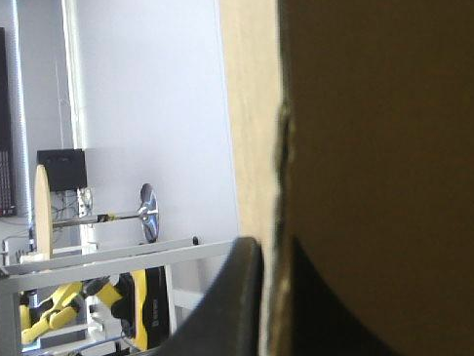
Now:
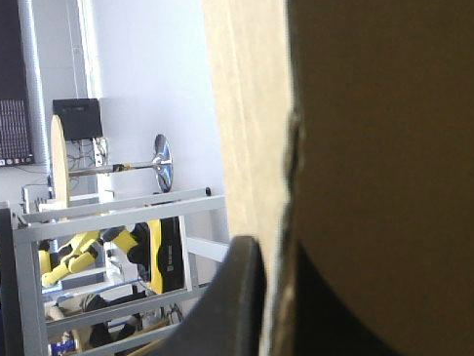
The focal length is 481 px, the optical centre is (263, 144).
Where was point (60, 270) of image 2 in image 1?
[41, 326]
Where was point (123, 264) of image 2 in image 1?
[106, 320]
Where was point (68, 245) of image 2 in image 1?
[49, 299]
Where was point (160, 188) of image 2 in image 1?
[145, 239]
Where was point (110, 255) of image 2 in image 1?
[92, 310]
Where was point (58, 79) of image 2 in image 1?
[43, 130]
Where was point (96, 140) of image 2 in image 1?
[80, 191]
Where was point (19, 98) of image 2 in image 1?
[3, 149]
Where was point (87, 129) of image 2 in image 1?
[71, 179]
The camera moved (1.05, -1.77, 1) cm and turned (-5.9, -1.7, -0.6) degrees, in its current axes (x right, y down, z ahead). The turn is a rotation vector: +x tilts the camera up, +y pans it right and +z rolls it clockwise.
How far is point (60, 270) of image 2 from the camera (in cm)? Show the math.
In image 1: (41, 326)
Lens distortion: small
Corrected for the turn = (41, 326) rotated by (5.9, 1.7, 0.6) degrees = (63, 267)
Shift in x = 63 − 60 = 3 px, too small to triangulate
Depth by eye ≈ 333.6 cm
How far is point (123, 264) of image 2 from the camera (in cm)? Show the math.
In image 1: (106, 320)
Lens distortion: small
Corrected for the turn = (106, 320) rotated by (5.9, 1.7, 0.6) degrees = (125, 263)
Shift in x = 125 − 123 = 2 px, too small to triangulate
Depth by eye ≈ 381.8 cm
